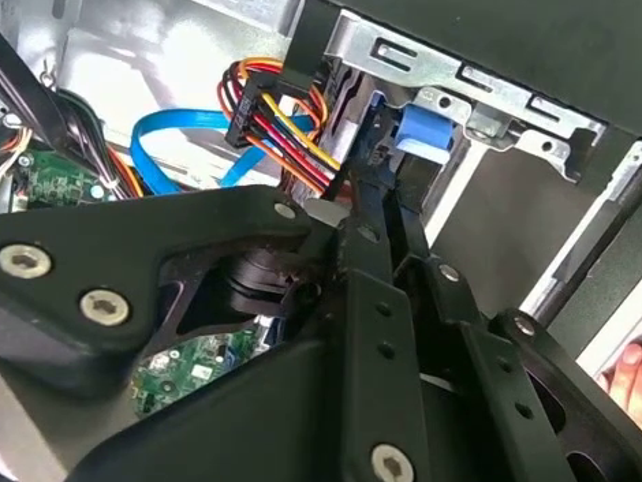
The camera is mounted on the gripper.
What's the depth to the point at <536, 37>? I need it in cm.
about 13.4 centimetres
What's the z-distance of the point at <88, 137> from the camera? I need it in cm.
about 24.7 centimetres
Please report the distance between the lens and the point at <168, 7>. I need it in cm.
about 28.9 centimetres
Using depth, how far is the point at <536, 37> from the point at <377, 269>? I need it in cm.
about 7.6 centimetres
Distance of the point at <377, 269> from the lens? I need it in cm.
about 10.8 centimetres
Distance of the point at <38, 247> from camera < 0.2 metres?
yes
